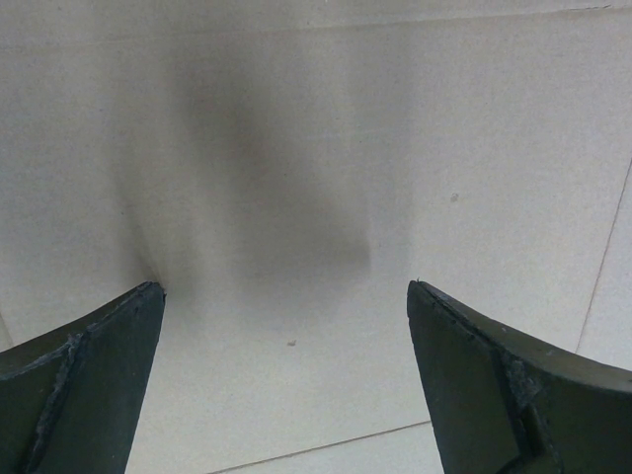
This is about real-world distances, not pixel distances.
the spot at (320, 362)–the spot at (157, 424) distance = 7.3 cm
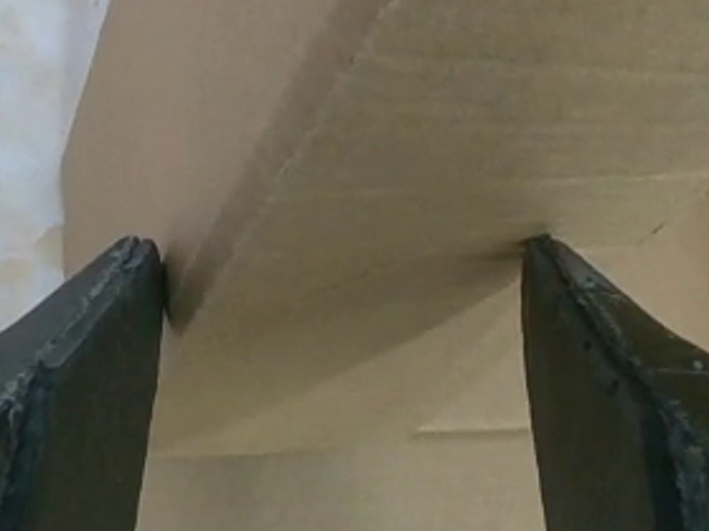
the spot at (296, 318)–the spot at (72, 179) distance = 8.2 cm
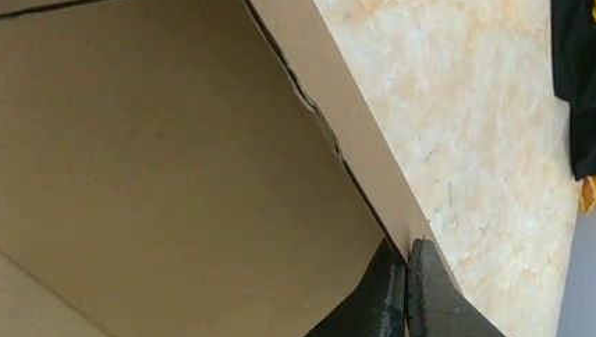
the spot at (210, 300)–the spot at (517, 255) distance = 51.6 cm
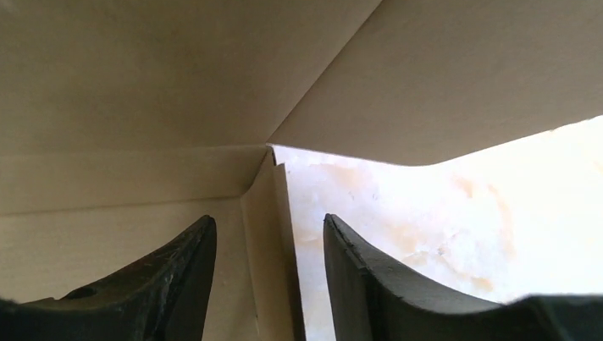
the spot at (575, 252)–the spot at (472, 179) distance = 8.4 cm
